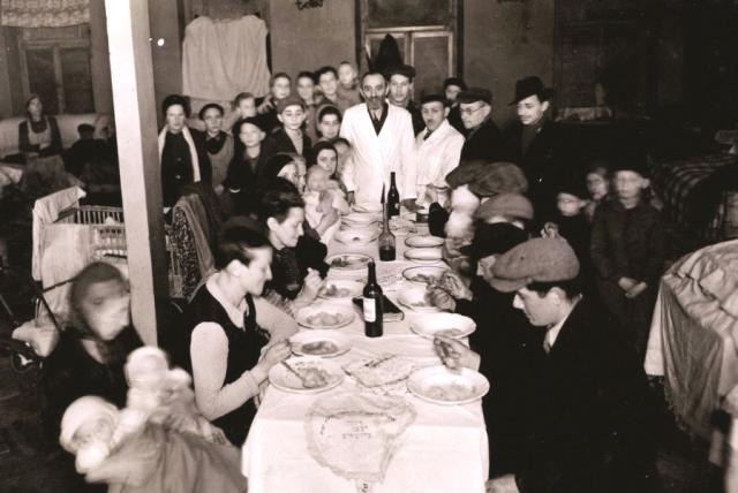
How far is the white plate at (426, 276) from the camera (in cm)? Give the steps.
Endpoints: (402, 273), (442, 275)
Real size ≈ 21.9 cm
Apparent size = √((442 - 402)² + (275 - 273)²) = 40 px
Focal length ≈ 730 px
Depth = focal length × real size / apparent size = 730 × 21.9 / 40 = 399.7 cm
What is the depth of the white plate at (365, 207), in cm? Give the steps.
Endpoints: (353, 205), (382, 209)
Real size ≈ 23.4 cm
Apparent size = √((382 - 353)² + (209 - 205)²) = 29 px
Depth = focal length × real size / apparent size = 730 × 23.4 / 29 = 589.0 cm
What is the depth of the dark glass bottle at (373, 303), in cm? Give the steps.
Endpoints: (371, 260), (373, 337)
Real size ≈ 32.9 cm
Apparent size = √((373 - 371)² + (337 - 260)²) = 77 px
Depth = focal length × real size / apparent size = 730 × 32.9 / 77 = 311.9 cm
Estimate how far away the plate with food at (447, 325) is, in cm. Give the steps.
Endpoints: (410, 324), (476, 325)
Real size ≈ 28.6 cm
Apparent size = √((476 - 410)² + (325 - 324)²) = 66 px
Depth = focal length × real size / apparent size = 730 × 28.6 / 66 = 316.3 cm
